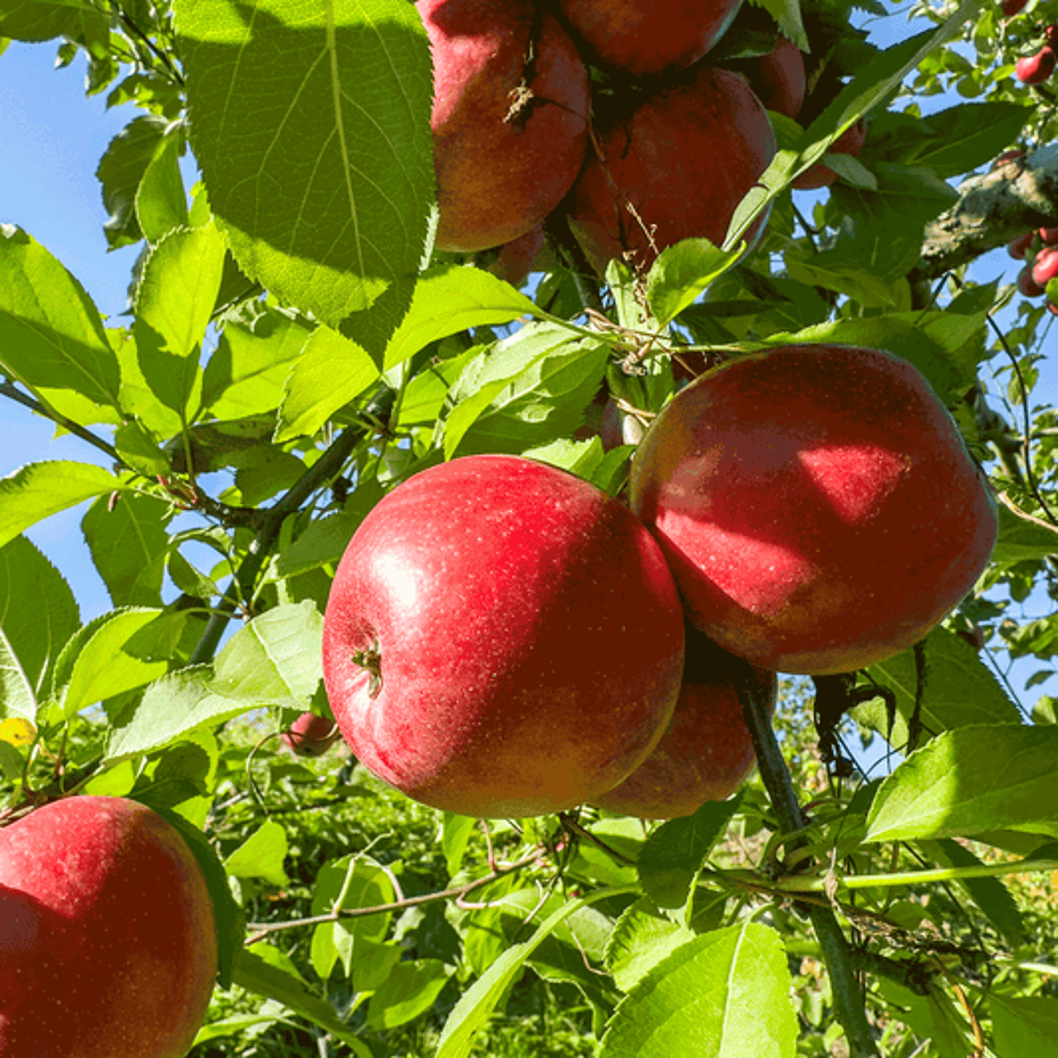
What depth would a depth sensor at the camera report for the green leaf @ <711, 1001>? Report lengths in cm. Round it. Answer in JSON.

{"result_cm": 28}

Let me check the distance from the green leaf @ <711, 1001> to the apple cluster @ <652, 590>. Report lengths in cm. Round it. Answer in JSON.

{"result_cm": 8}

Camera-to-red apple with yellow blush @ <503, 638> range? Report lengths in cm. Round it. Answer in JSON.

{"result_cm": 28}

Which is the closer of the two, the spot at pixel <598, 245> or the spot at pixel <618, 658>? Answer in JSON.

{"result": "spot at pixel <618, 658>"}

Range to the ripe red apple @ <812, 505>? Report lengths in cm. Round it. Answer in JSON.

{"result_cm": 29}

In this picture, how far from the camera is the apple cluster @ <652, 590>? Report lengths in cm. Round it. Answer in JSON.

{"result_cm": 29}

